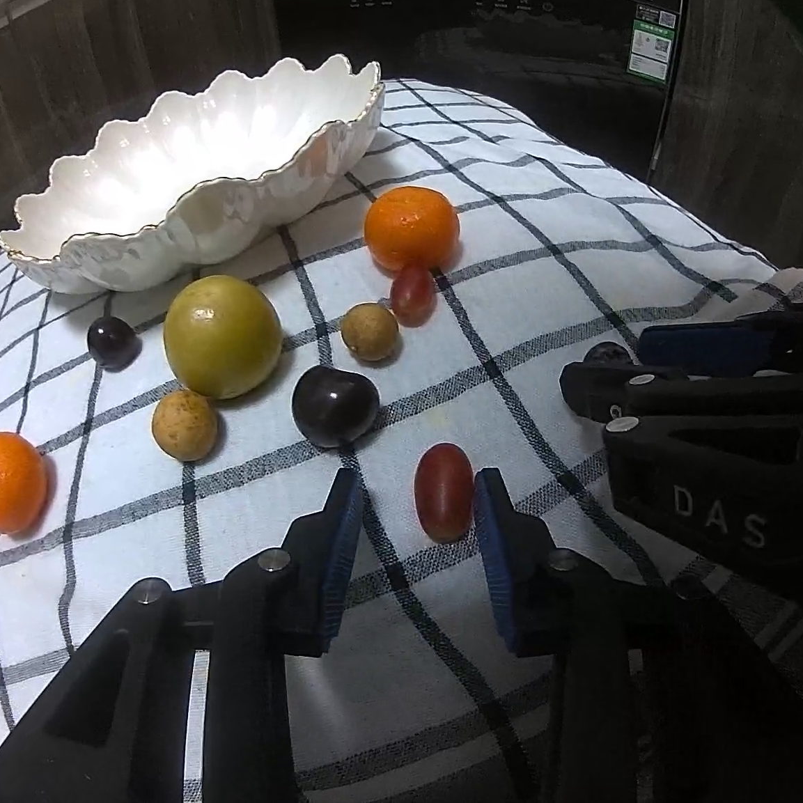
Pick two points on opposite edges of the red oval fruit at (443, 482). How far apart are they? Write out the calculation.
Real size ≈ 3.0 cm
Opposite edges: (443, 443), (443, 542)
Apparent size = 542 - 443 = 99 px
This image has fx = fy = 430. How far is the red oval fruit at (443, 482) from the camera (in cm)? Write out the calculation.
Depth = focal length × real size / apparent size = 430 × 3.0 / 99 = 13.0 cm
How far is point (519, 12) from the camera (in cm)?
34.3
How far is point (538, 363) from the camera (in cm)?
16.2
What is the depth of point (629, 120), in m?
0.375
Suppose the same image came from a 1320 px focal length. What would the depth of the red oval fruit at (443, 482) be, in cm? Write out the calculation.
Depth = focal length × real size / apparent size = 1320 × 3.0 / 99 = 40.0 cm
